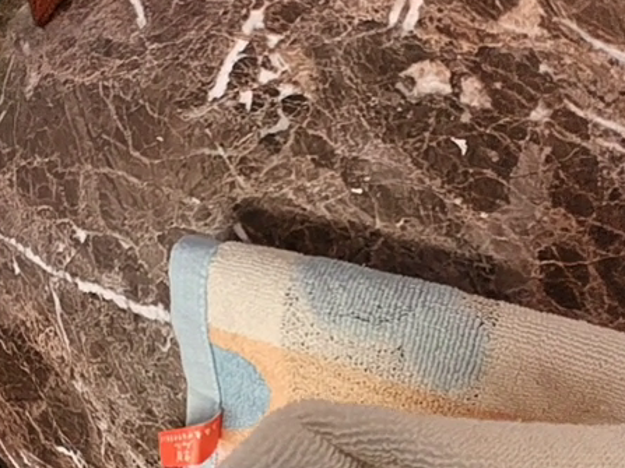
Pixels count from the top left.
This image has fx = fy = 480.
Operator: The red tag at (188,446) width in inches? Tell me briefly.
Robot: The width of the red tag at (188,446) is 0.6 in.
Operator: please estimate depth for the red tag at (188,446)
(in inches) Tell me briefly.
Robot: The estimated depth of the red tag at (188,446) from the camera is 6.9 in.
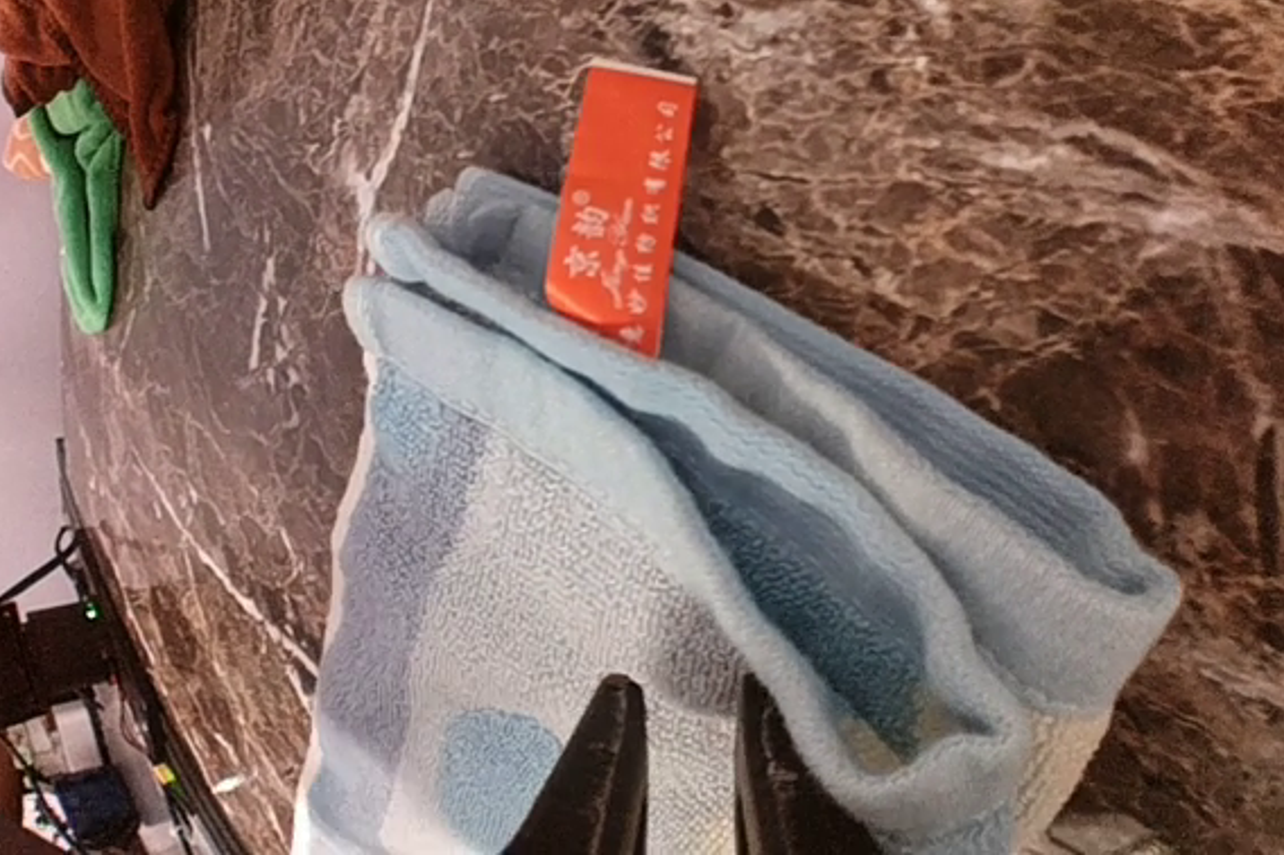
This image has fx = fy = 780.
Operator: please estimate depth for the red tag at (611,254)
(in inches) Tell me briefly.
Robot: The estimated depth of the red tag at (611,254) from the camera is 3.9 in.
